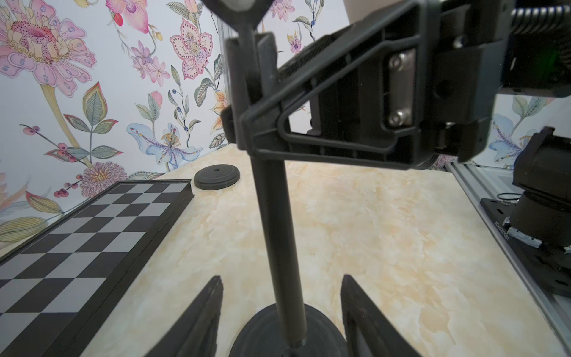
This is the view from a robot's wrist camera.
teleop check: sideways distance from claw to the round black ribbed base disc at pixel (217, 176)?
(A) left by 6.2 inches
(B) right by 6.2 inches
A

How far is the fingertip position from the chessboard at pixel (68, 274)?
(A) 2.2 inches
(B) 6.4 inches
(C) 10.9 inches
(D) 3.8 inches
C

How far forward is the round black ribbed base disc at pixel (217, 176), measured from the fingertips along where the gripper points?
(A) 14.4 inches
(B) 51.2 inches
(C) 27.1 inches
A

